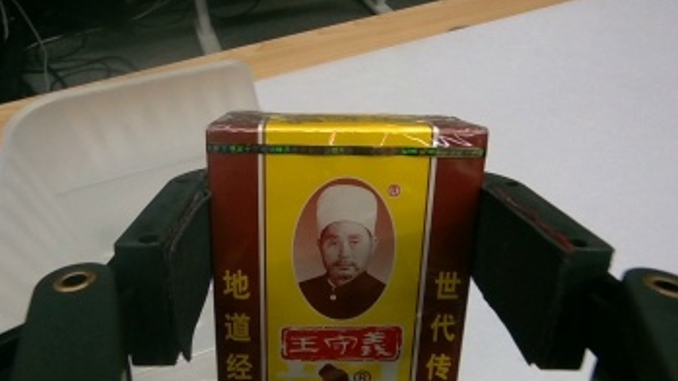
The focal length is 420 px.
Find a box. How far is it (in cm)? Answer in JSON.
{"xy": [346, 189], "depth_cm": 8.7}
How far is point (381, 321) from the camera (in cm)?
9.3
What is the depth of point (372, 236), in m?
0.09
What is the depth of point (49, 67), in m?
1.42
